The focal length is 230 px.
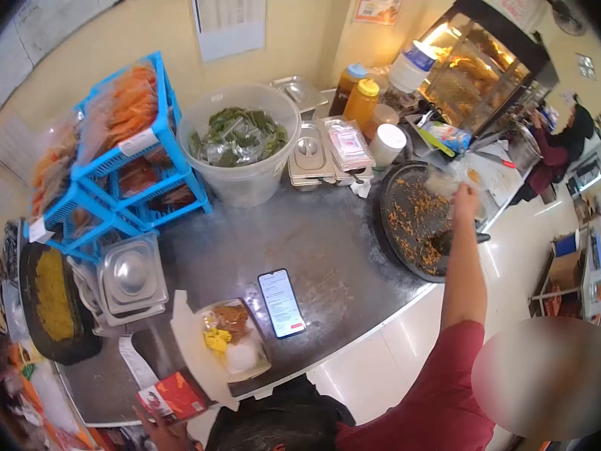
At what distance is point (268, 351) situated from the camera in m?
0.48

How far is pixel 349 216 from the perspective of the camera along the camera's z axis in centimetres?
64.8

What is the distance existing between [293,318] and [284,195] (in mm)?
332

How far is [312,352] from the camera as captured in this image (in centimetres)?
51.0

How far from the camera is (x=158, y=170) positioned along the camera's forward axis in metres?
0.45

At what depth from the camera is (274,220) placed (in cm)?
61.7

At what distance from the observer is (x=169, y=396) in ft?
1.19

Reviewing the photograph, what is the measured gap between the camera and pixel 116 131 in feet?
0.88

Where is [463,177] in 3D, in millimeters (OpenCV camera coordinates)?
(619, -183, 707)

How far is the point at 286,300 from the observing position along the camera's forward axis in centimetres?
54.4

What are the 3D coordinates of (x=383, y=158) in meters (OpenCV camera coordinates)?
(0.240, -0.193, 0.621)

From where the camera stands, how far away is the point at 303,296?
55.7cm

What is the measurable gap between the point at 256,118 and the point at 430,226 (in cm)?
57.6

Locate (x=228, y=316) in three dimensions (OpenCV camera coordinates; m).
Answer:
(-0.168, 0.212, 0.494)
